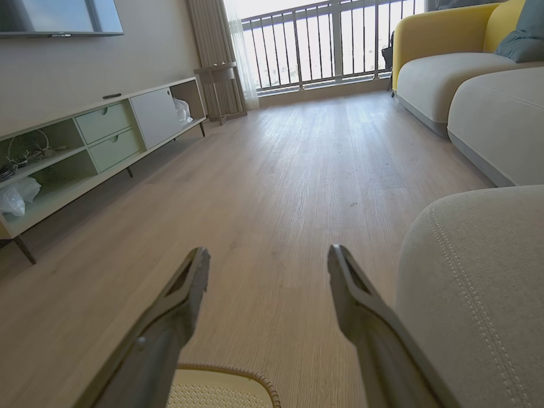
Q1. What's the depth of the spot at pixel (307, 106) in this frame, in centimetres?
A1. 304.7 cm

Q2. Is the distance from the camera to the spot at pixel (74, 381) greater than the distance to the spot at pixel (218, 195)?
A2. No

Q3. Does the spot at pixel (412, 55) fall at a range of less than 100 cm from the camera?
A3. No

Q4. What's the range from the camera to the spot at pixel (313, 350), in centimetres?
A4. 65.0 cm

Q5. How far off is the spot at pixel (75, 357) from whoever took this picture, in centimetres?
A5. 73.5 cm

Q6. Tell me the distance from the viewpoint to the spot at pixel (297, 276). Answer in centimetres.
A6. 86.7 cm

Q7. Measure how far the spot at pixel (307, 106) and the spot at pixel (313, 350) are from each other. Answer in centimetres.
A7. 274.6 cm

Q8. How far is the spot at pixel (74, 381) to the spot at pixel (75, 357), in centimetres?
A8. 8.0 cm

